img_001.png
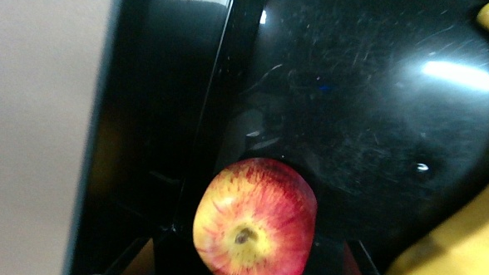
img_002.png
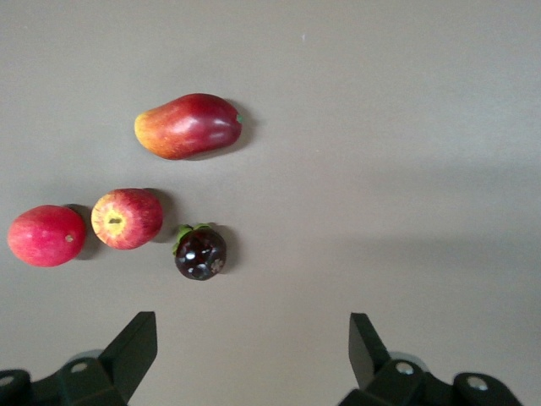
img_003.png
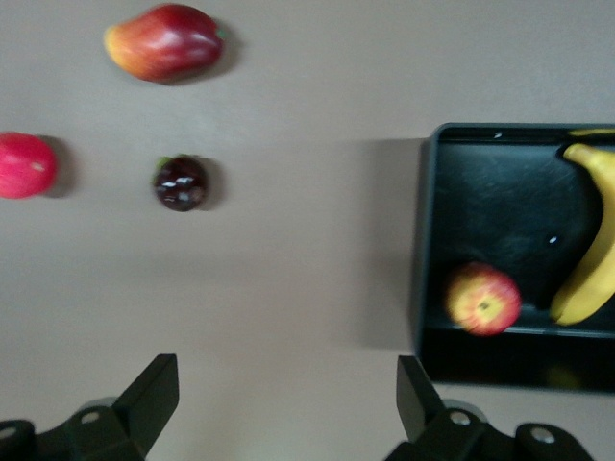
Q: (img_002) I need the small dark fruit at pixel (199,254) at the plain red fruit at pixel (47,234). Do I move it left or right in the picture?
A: left
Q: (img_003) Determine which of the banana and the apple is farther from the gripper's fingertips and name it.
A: banana
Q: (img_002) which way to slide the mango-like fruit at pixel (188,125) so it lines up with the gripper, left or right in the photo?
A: right
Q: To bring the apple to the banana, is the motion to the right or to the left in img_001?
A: right
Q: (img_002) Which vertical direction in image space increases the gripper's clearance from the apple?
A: down
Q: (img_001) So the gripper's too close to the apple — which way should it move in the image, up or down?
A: down
